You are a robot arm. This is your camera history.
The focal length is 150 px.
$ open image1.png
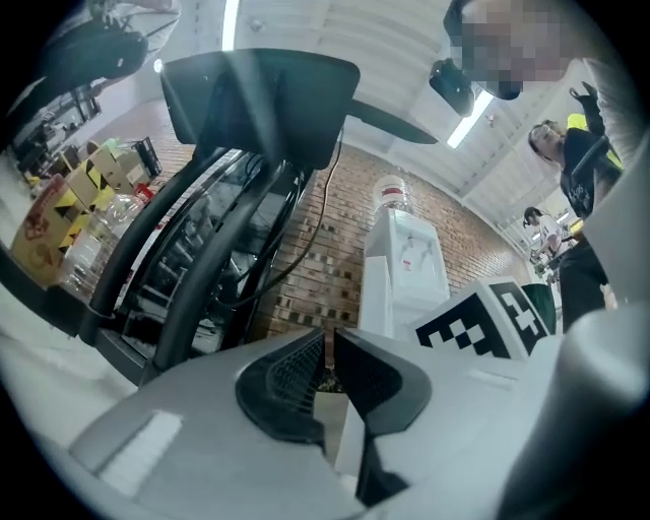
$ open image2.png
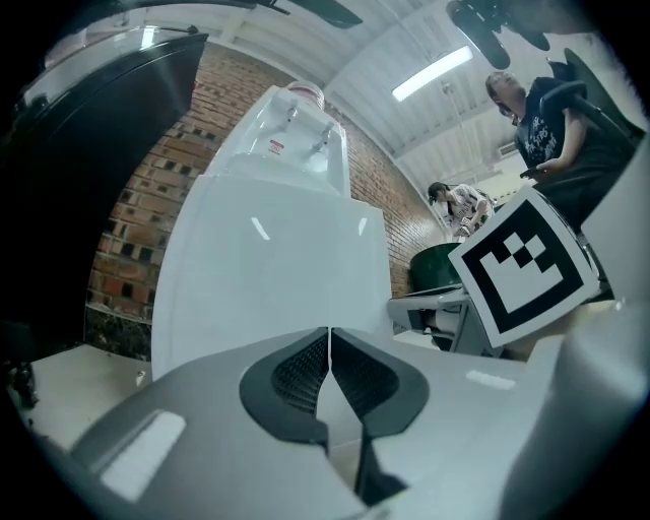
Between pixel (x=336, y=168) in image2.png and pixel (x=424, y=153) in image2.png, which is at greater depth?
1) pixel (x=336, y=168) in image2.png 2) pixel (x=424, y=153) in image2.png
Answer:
2) pixel (x=424, y=153) in image2.png
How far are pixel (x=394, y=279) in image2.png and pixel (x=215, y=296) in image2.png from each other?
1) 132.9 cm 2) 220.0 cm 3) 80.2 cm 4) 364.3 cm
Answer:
1) 132.9 cm
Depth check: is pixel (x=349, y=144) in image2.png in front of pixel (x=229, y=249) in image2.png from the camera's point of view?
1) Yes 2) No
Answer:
2) No
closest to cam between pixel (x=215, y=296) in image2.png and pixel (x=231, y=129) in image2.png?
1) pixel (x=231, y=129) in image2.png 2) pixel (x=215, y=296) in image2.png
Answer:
2) pixel (x=215, y=296) in image2.png
